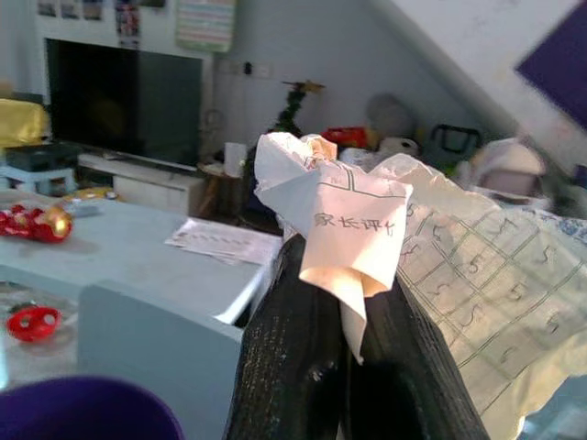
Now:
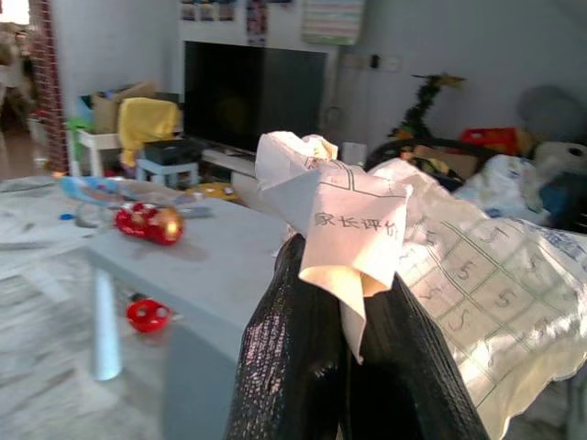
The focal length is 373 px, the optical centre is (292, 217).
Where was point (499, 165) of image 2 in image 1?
[347, 155]
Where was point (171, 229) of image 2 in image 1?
[61, 226]
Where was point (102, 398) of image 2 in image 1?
out of view
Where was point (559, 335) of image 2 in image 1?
moved
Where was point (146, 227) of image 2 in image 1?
[30, 227]
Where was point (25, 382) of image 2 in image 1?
out of view
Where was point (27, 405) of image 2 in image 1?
out of view
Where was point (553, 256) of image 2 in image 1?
moved
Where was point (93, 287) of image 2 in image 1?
out of view
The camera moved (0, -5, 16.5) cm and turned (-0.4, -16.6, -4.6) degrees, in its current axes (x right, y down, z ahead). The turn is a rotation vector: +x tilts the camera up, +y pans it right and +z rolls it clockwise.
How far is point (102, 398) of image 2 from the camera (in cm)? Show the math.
Match in image 1: out of view, so can't triangulate
Estimated depth ≈ 105.7 cm
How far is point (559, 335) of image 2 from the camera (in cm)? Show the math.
Match in image 1: it moved, so can't triangulate
Estimated depth ≈ 10.3 cm
